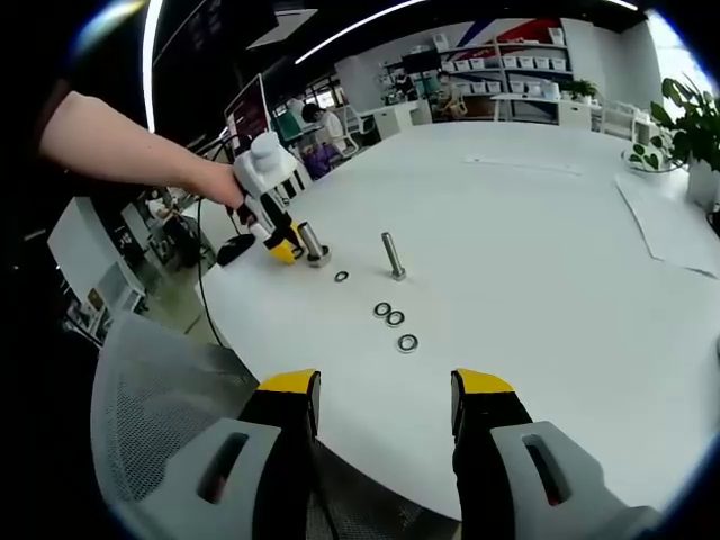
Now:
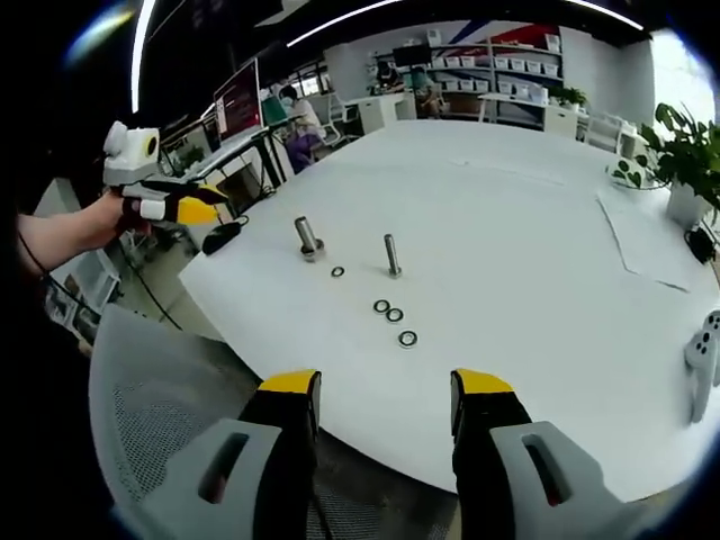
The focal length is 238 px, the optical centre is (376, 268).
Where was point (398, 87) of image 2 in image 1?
[413, 94]
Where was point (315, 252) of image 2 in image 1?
[321, 258]
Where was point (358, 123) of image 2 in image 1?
[375, 133]
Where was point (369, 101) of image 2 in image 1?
[384, 111]
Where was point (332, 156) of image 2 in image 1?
[344, 165]
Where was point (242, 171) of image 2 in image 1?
hidden
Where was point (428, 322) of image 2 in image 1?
[429, 324]
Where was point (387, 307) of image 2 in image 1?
[388, 310]
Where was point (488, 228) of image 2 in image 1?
[499, 223]
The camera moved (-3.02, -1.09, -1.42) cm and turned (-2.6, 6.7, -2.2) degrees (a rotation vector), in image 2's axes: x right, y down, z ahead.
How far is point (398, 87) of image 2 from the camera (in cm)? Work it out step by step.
Same point in image 1: (413, 94)
Lens distortion: too large to triangulate
Depth by eye ≈ 374.8 cm
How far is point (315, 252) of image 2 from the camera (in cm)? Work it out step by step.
Same point in image 1: (321, 258)
Lens distortion: small
Without the rotation = (321, 258) rotated by (2.6, -6.7, 2.2) degrees = (291, 244)
Shift in x = 291 − 315 = -24 px
Pixels from centre = 291 − 376 = -85 px
Depth = (focal length × move right − pixels from centre × move ahead) / shift = (238 × (-3.02) − (-85) × (-1.42)) / (-24) = (-718.76 − 120.7) / (-24) = -839.46 / (-24) = 35.0 cm
